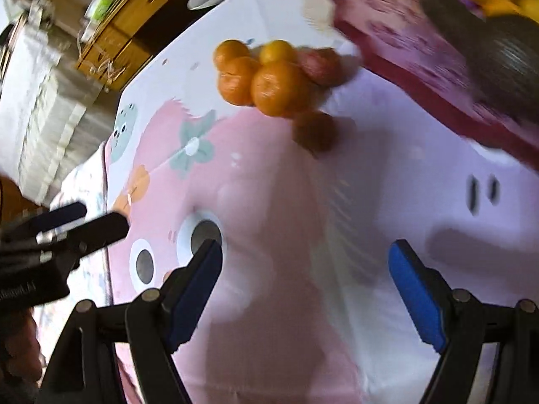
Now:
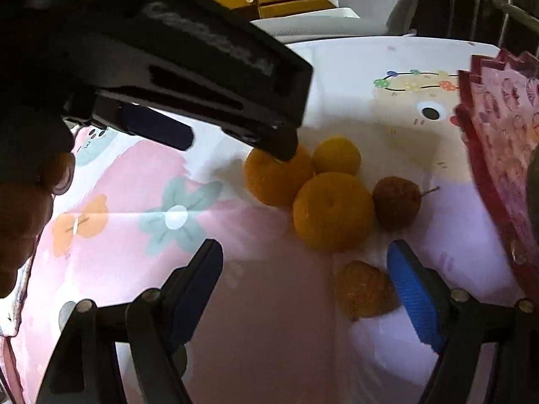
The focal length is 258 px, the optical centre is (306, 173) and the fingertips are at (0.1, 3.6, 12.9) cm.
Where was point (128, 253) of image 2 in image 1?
[169, 188]
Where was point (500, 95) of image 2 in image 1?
out of view
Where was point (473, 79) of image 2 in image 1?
out of view
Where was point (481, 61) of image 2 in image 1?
out of view
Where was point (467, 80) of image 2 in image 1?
out of view
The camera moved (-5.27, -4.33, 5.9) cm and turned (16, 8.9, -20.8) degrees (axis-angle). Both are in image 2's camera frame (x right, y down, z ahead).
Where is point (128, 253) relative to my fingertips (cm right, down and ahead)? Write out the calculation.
In image 1: (169, 188)
Lens distortion: too large to triangulate
Depth: about 16.2 cm
Right of the camera: about -14.0 cm
Down from the camera: about 6.3 cm
From the fingertips = (right, down, depth) - fingertips = (-14.0, 6.3, 16.2) - (0.1, 3.6, 12.9) = (-14.1, 2.7, 3.3) cm
Between the fingers? no
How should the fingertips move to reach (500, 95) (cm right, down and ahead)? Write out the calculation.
In image 1: out of view, so can't triangulate
Depth: about 15.3 cm
Right of the camera: about 15.3 cm
Down from the camera: about -6.2 cm
From the fingertips = (right, down, depth) - fingertips = (15.3, -6.2, 15.3) - (0.1, 3.6, 12.9) = (15.2, -9.8, 2.4) cm
Between the fingers? no
